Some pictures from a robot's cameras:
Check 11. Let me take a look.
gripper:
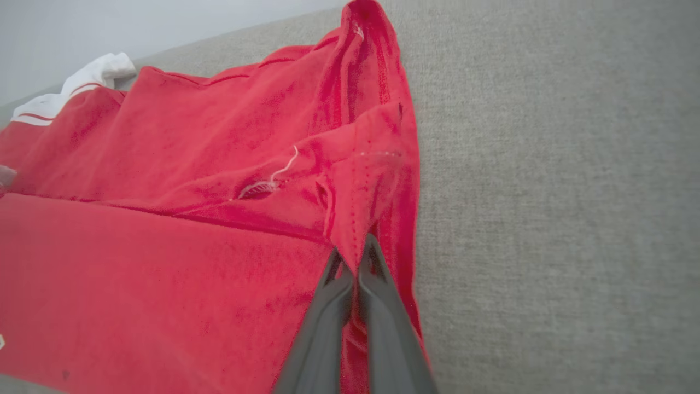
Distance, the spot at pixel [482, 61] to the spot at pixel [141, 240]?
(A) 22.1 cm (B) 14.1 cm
A

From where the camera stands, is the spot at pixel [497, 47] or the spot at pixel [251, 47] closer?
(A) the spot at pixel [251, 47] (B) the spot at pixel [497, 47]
B

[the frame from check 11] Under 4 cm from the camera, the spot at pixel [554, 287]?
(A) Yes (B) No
B

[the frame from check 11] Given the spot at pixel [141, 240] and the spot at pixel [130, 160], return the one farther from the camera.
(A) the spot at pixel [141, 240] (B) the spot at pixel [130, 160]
B

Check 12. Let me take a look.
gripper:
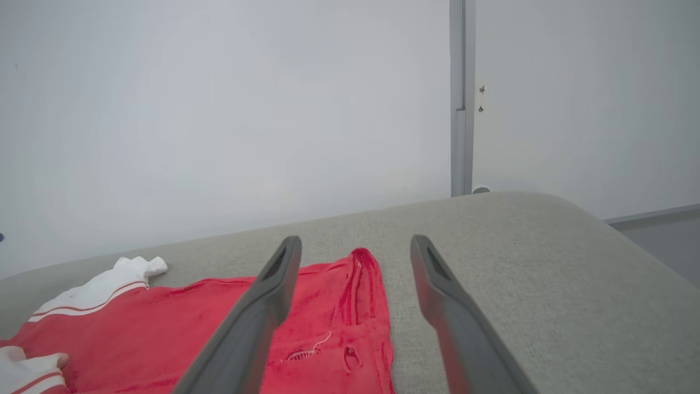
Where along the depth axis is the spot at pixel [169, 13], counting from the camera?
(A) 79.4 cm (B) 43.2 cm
B

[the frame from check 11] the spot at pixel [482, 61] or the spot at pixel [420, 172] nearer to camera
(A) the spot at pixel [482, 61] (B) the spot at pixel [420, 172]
B

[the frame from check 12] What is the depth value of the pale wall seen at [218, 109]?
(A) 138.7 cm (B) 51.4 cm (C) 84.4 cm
B

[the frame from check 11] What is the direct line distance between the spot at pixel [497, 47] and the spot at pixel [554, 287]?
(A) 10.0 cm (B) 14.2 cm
B

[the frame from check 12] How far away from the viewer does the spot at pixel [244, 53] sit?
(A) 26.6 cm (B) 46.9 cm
B

